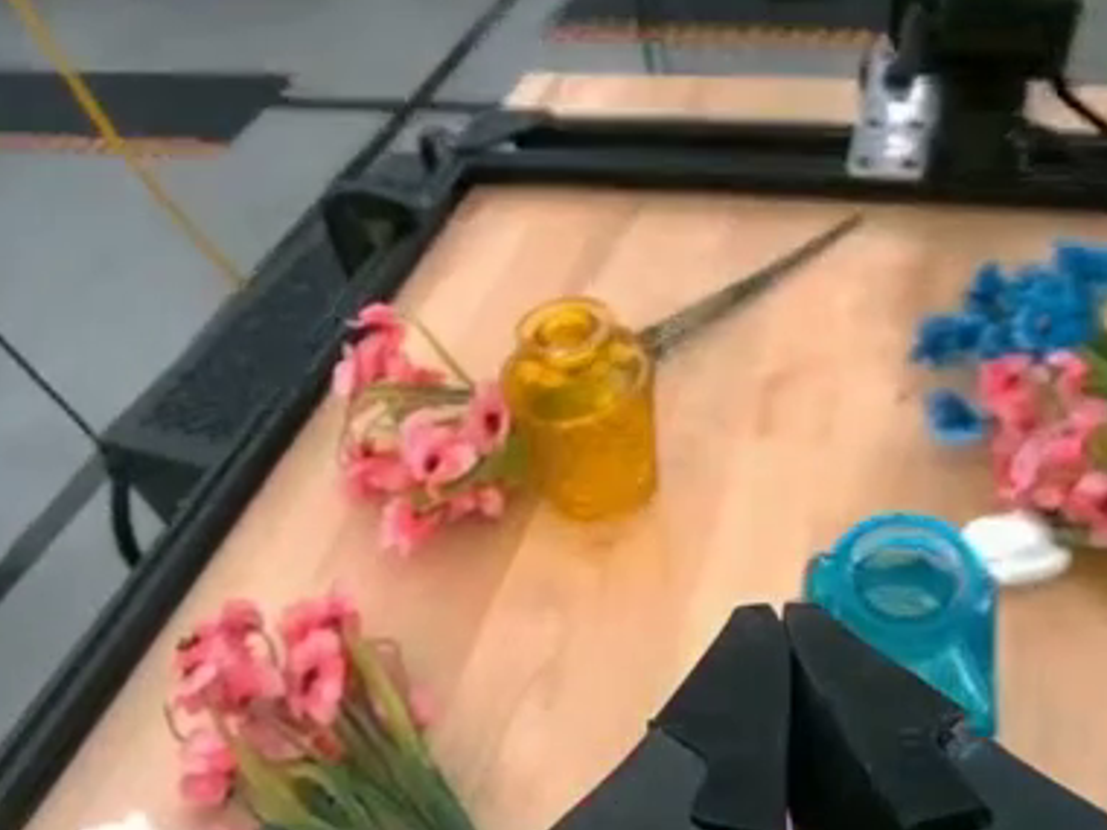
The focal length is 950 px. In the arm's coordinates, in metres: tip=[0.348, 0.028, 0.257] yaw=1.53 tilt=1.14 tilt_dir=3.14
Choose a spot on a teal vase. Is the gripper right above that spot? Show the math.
Teal vase: pixel (910, 601)
Spot straight below the gripper: below the picture
Offset right in the picture ~ 0.045 m
Offset up in the picture ~ 0.122 m
Picture right, in the arm's axes = (cos(yaw), sin(yaw)) = (cos(1.53), sin(1.53)) = (0.041, 0.999)
Picture up, in the arm's axes = (-sin(yaw), cos(yaw)) = (-0.999, 0.041)
Move = offset right * picture right + offset up * picture up = 0.045 * (0.041, 0.999) + 0.122 * (-0.999, 0.041) = (-0.120, 0.050) m
Goal = tip + move = (0.348, 0.028) + (-0.120, 0.050) = (0.228, 0.078) m
Distance to move = sqrt((-0.120)**2 + 0.050**2) = 0.130 m
Lined up (within 0.02 m)? 0.130 >= 0.02, so no
